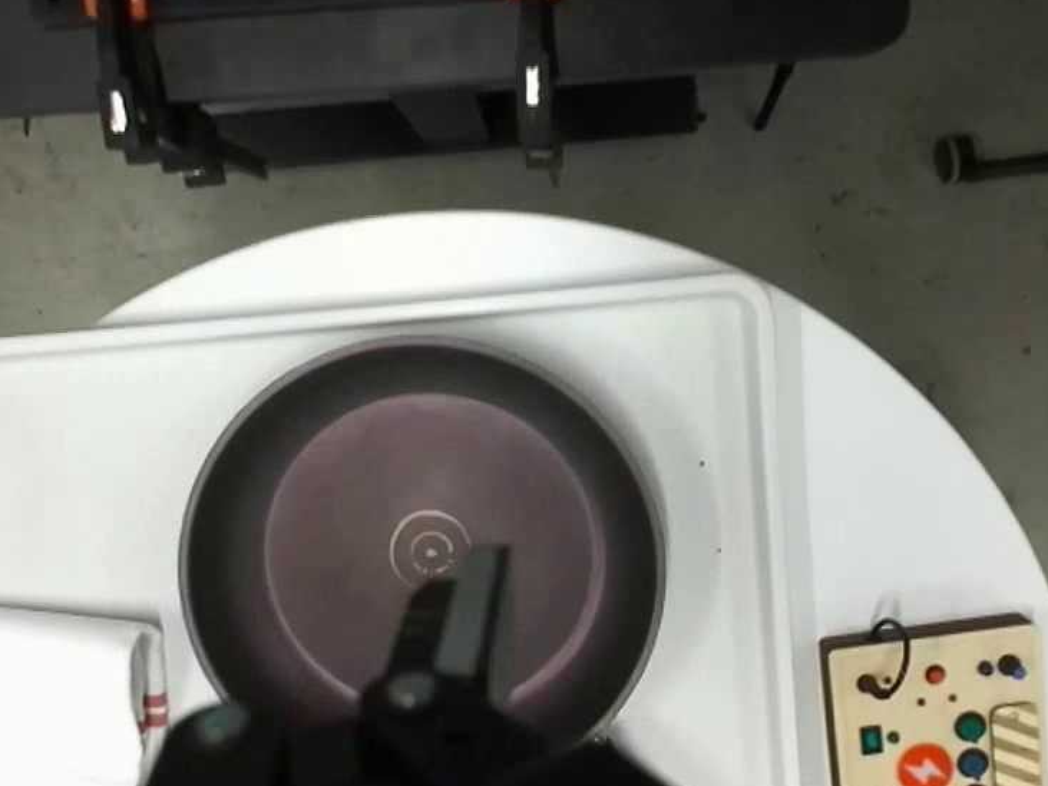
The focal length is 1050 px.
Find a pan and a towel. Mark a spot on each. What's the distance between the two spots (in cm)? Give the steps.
Pan: pixel (336, 492), depth ≈ 71.2 cm
Towel: pixel (29, 707), depth ≈ 71.5 cm
Offset in the image plane ≈ 25.5 cm
Depth offset = 71.5 - 71.2 = 0.3 cm
Straight-line distance = √(offset in the image plane² + depth offset²) = √(25.5² + 0.3²) = 25.5 cm
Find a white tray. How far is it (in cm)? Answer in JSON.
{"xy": [7, 492], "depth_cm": 71.2}
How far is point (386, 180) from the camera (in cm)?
136.1
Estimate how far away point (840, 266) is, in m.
1.406
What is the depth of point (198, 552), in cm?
67.5
